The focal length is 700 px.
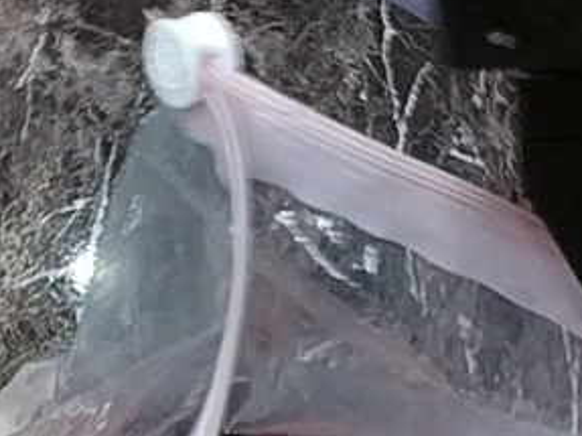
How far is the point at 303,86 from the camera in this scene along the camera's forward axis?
51.9 centimetres

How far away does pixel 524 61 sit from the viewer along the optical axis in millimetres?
68

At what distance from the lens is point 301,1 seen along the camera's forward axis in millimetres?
555

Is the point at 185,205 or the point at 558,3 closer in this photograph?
the point at 558,3

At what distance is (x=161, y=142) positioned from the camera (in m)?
0.44

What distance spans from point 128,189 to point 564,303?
12.96 inches

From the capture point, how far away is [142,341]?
14.97 inches

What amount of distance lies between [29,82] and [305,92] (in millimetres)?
204

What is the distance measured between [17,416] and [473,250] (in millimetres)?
289

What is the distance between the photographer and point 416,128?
0.56 m

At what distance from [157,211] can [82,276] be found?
0.06 meters

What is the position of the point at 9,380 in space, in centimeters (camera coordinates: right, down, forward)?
(-14.8, 8.3, 33.7)

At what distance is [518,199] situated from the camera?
59.4 centimetres

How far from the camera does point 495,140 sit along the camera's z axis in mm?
612

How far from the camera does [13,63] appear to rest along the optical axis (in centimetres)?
40.8

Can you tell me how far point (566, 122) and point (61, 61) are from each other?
0.39m

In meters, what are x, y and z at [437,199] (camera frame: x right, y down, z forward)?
(0.024, -0.003, 0.113)

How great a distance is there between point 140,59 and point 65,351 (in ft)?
0.67

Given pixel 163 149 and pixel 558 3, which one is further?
pixel 163 149

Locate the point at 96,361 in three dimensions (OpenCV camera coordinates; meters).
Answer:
(-0.106, 0.077, 0.363)
